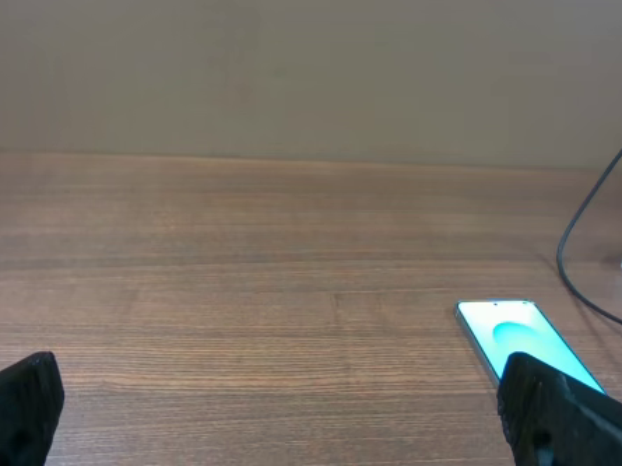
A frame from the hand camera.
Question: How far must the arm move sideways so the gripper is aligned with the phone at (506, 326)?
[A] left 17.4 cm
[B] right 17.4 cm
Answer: [B]

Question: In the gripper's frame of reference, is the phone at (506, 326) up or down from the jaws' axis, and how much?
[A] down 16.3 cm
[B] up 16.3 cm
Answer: [A]

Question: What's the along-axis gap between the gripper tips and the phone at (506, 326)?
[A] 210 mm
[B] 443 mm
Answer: [A]

